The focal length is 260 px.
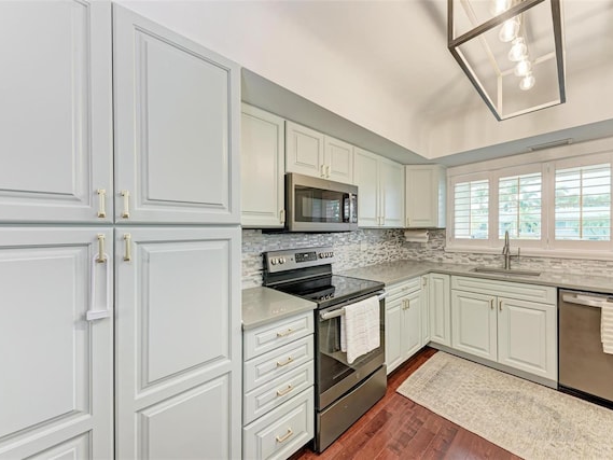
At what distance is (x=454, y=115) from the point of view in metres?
2.64

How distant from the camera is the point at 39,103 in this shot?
792 millimetres

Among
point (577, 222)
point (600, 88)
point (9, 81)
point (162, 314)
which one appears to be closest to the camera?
point (9, 81)

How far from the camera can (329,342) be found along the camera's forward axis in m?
1.65

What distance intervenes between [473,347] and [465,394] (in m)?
0.62

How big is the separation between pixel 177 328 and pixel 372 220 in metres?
2.00

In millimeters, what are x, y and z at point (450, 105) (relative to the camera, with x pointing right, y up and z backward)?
(1412, 1217, -2464)

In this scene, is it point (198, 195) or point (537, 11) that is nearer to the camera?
point (198, 195)

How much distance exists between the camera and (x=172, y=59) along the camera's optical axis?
3.47ft

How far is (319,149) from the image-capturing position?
2076 millimetres

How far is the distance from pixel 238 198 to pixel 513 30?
1575 mm

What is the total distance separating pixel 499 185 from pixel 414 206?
3.06ft

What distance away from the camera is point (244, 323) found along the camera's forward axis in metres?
1.28

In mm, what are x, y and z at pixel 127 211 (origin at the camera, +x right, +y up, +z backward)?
(-637, 66, -942)

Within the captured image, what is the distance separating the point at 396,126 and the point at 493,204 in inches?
61.2

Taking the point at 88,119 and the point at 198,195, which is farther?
the point at 198,195

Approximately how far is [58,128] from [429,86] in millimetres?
2471

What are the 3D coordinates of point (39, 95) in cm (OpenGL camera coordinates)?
(-79, 40, -79)

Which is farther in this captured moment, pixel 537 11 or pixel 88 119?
pixel 537 11

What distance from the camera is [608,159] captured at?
2.21 meters

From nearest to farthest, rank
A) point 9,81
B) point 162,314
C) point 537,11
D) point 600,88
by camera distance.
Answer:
1. point 9,81
2. point 162,314
3. point 537,11
4. point 600,88

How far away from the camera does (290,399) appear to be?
1.45 meters

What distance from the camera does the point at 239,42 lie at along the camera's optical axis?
131 cm
